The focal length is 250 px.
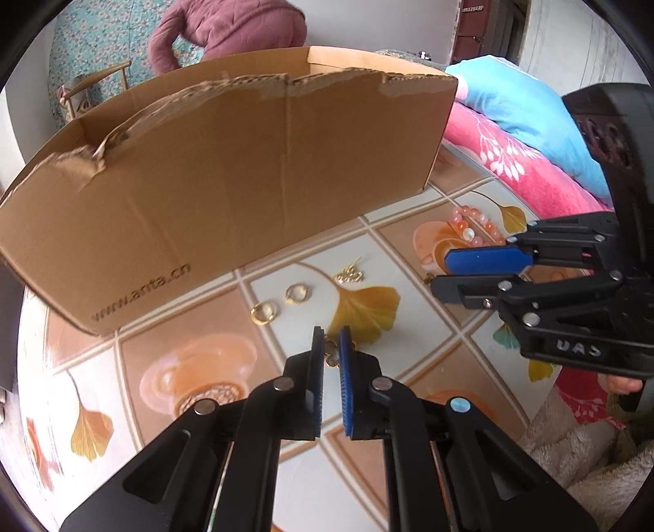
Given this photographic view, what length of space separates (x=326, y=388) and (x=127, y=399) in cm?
11.9

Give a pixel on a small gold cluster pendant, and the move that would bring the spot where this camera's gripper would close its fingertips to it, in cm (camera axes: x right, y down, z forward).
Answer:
(350, 275), offset (1.5, -3.5, 2.6)

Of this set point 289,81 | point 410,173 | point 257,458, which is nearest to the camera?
point 257,458

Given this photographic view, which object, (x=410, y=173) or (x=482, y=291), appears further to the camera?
(x=410, y=173)

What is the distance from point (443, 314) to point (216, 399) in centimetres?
13.9

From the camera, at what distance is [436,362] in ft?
0.410

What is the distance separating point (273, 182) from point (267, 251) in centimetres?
5.1

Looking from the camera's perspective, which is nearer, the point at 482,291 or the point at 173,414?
the point at 173,414

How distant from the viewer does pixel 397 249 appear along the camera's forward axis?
0.172 metres

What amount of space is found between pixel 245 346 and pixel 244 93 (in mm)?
121

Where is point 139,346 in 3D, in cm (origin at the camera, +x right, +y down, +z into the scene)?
(-11.5, 4.3, 11.8)

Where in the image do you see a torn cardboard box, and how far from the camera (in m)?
(229, 180), 0.105 m

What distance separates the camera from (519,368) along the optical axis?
0.394 ft

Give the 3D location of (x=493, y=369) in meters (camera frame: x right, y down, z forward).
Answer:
(0.101, 0.057, 0.121)

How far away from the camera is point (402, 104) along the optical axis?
0.397 ft

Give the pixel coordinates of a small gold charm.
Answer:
(331, 355)

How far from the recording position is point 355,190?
6.37 inches

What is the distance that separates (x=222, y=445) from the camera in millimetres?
62

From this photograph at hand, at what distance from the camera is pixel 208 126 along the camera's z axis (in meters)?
0.078

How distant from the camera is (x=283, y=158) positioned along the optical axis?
113 millimetres
